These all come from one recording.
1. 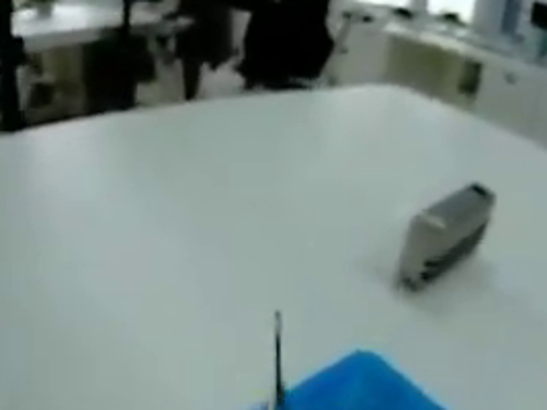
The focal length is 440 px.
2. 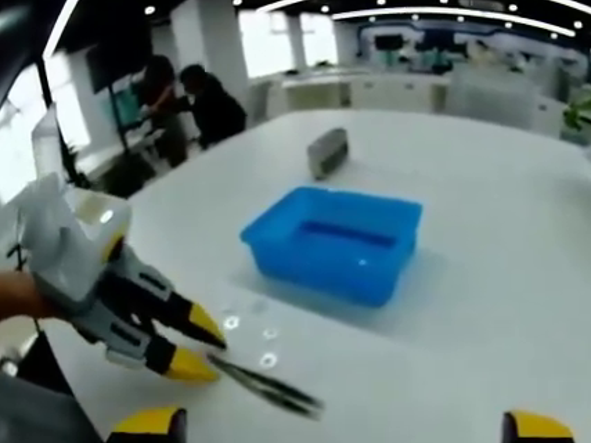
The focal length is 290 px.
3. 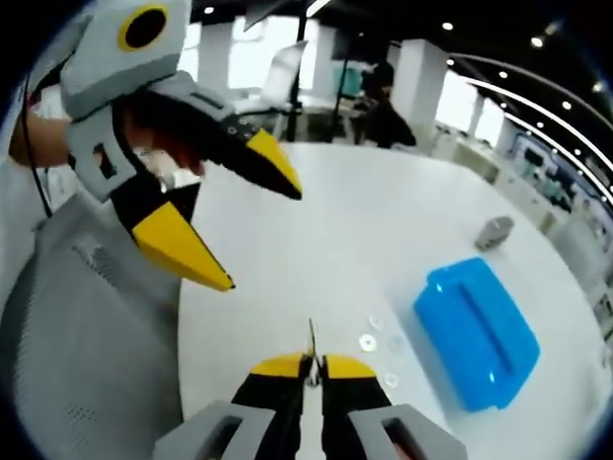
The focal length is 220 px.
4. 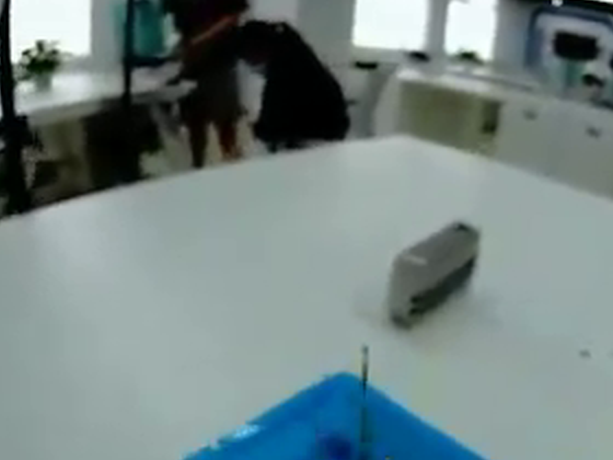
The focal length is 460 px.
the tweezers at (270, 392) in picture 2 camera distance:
20.8 centimetres
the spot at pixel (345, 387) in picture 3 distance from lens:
6.5 centimetres
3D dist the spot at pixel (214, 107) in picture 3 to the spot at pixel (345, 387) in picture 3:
16.0 centimetres
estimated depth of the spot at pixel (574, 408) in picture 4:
30.2 centimetres
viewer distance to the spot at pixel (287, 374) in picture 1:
26.9 centimetres
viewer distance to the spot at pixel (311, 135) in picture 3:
247.5 centimetres
